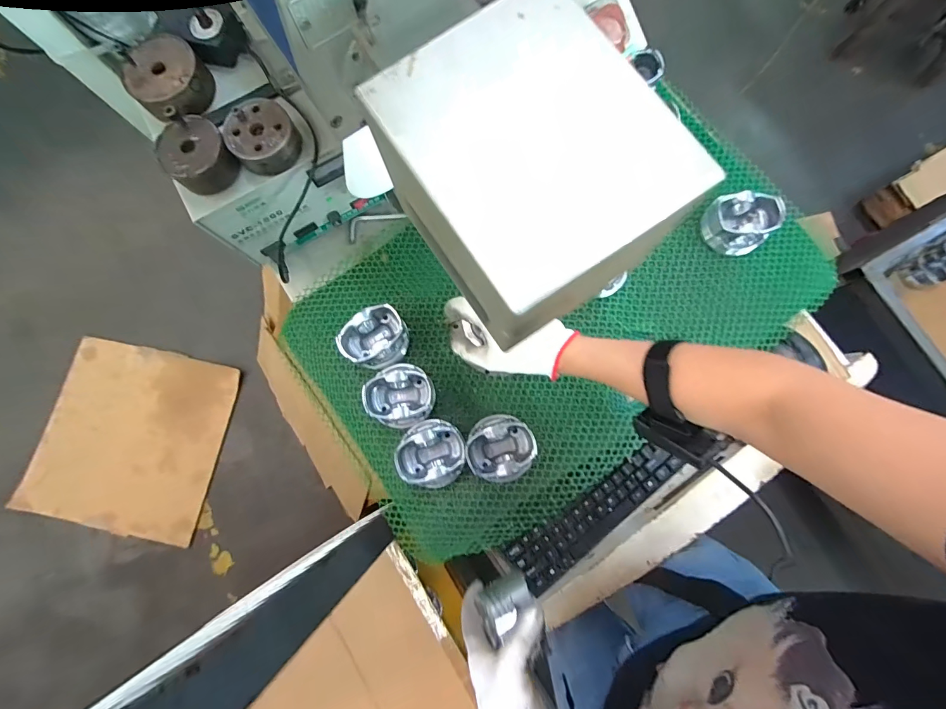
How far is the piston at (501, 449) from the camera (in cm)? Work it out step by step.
Edges: (465, 448), (538, 448)
Real size ≈ 8.8 cm
Size in pixels = 538 - 465 = 73 px
Focal length ≈ 410 px
Distance from the camera = focal length · real size / size in pixels = 410 · 8.8 / 73 = 49.4 cm
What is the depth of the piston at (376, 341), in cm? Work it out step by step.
Edges: (335, 338), (409, 338)
Real size ≈ 9.7 cm
Size in pixels = 409 - 335 = 74 px
Distance from the camera = focal length · real size / size in pixels = 410 · 9.7 / 74 = 53.7 cm
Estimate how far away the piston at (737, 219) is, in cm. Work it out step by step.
Edges: (699, 221), (784, 221)
Real size ≈ 11.5 cm
Size in pixels = 784 - 699 = 85 px
Distance from the camera = focal length · real size / size in pixels = 410 · 11.5 / 85 = 55.5 cm
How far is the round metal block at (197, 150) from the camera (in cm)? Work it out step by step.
Edges: (172, 119), (217, 193)
Real size ≈ 9.3 cm
Size in pixels = √((217 - 172)² + (193 - 119)²) = 87 px
Distance from the camera = focal length · real size / size in pixels = 410 · 9.3 / 87 = 43.8 cm
